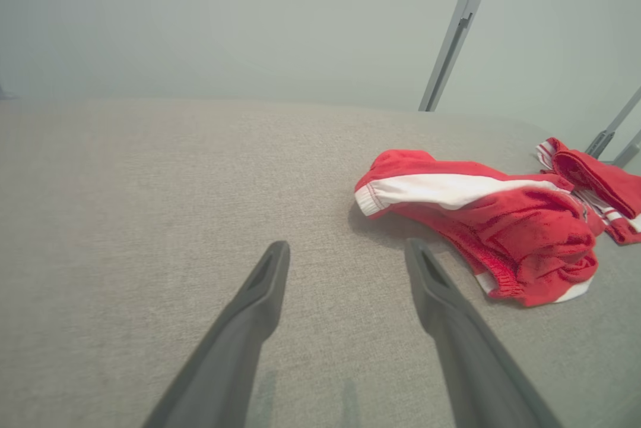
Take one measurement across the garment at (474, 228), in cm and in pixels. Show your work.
True size ~ 17.3 cm
Endpoints: (361, 208), (592, 249)
Size in the image = sqrt((592 - 361)**2 + (249 - 208)**2) = 235 px
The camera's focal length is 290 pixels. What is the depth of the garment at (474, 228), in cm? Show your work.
Depth = focal length * true size / size in the image = 290 * 17.3 / 235 = 21.3 cm
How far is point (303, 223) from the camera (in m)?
0.24
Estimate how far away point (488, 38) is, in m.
0.80
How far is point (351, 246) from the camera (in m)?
0.24
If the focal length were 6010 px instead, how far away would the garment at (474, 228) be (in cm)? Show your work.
Depth = focal length * true size / size in the image = 6010 * 17.3 / 235 = 442.4 cm
